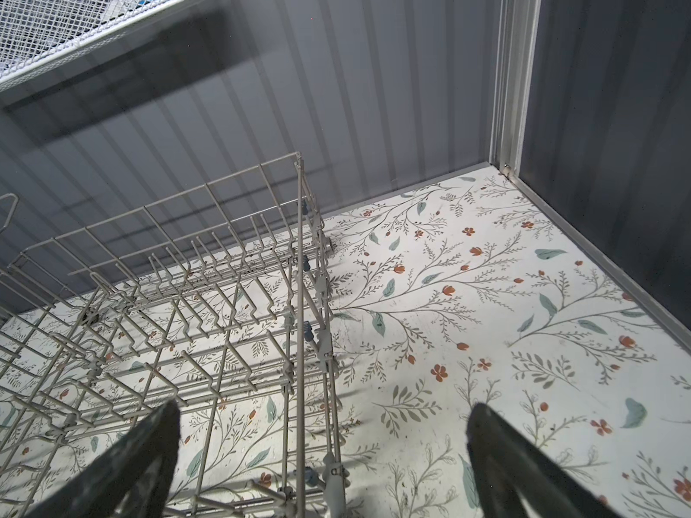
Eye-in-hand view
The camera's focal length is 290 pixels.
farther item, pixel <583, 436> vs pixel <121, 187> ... pixel <121, 187>
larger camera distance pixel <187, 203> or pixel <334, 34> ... pixel <187, 203>
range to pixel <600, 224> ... 41 centimeters
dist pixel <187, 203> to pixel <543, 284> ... 60 centimeters
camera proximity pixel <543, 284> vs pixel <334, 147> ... pixel <543, 284>
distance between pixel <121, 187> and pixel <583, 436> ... 72 centimeters
